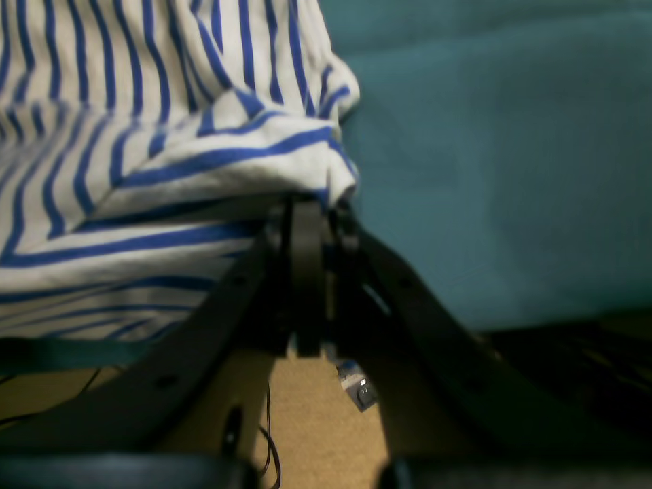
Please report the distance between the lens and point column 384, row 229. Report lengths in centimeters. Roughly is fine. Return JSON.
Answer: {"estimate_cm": 21}
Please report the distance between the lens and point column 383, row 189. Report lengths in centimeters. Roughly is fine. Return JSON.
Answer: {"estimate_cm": 21}
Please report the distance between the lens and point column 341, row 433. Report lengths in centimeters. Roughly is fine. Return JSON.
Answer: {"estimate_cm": 95}
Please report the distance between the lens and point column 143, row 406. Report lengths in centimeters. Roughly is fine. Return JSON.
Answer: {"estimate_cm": 5}
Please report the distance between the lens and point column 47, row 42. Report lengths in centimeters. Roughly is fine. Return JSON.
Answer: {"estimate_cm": 18}
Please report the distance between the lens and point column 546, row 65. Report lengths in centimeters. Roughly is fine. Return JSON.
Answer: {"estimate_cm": 22}
